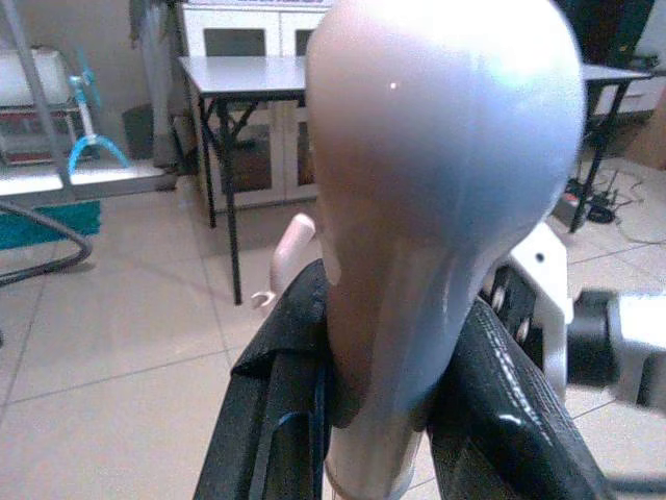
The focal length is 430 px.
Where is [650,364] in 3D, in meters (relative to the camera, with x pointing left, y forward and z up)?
(-0.162, 0.215, -0.058)

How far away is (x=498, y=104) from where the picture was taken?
0.05 metres

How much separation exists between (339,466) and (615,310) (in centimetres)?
20.4

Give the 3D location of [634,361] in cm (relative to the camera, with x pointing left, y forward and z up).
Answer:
(-15.6, 21.8, -5.8)

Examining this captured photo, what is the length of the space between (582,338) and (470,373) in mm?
196

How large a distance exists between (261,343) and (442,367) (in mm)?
29

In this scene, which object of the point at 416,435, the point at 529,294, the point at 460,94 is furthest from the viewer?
the point at 529,294

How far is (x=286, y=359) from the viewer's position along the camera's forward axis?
63 mm

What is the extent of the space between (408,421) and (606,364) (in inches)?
8.09

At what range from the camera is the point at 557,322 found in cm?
20.1

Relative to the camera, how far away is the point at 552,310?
0.20 metres

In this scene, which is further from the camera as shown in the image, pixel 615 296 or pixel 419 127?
pixel 615 296

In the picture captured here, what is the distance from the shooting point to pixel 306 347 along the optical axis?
64 millimetres

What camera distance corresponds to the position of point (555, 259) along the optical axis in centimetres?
19.8

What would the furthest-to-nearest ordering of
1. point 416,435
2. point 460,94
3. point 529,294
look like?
point 529,294 > point 416,435 > point 460,94

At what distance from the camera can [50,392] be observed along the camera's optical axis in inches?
40.21

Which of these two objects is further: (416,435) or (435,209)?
(416,435)

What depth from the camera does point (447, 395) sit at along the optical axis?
0.214 ft

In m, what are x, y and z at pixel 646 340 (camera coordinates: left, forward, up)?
(-0.160, 0.215, -0.046)

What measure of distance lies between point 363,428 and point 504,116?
0.186 feet

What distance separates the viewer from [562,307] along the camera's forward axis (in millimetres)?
198

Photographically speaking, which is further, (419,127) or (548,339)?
(548,339)
